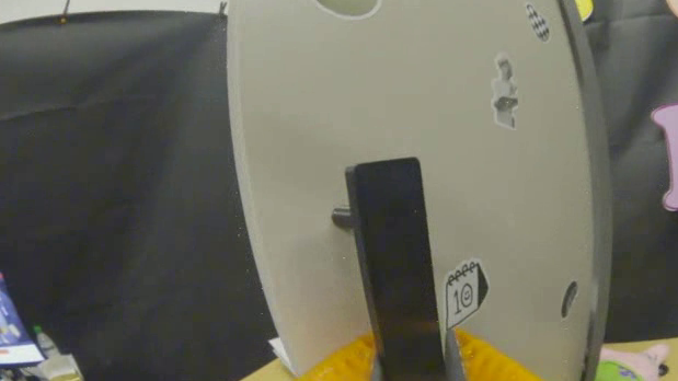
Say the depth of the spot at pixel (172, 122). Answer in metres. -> Somewhere near 1.071 m.
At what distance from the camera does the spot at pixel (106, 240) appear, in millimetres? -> 909 mm or so.
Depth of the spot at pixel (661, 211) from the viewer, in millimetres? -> 615 mm.
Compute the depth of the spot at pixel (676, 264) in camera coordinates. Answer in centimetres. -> Close to 59.0 cm.
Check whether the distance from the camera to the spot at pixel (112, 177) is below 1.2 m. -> yes
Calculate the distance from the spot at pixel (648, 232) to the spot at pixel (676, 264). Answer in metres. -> About 0.137 m, straight-line.
